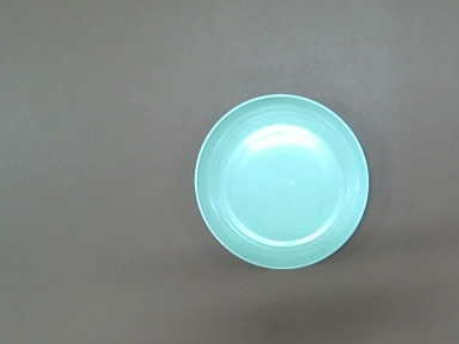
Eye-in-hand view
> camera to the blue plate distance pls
53.5 cm
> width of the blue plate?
19.6 cm
